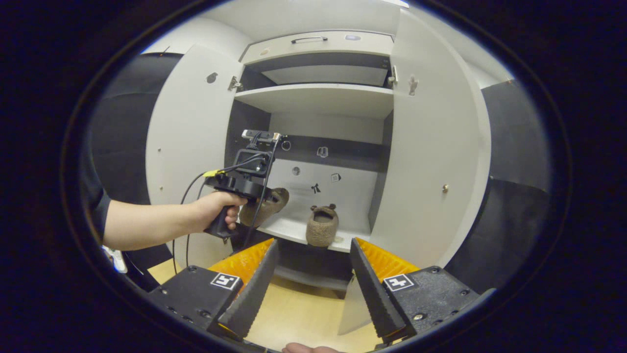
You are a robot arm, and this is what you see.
Of pixel x=218, y=123 and pixel x=258, y=266, nearest the camera position is pixel x=258, y=266.
Taking depth into account, pixel x=338, y=257 and the shoe cabinet at x=318, y=98 are 66.0 cm apart.
Between pixel x=269, y=226 and pixel x=253, y=276, the one lying at greater depth is pixel x=269, y=226.
Pixel x=253, y=276 and pixel x=215, y=184 sit about 21.9 cm from each other.
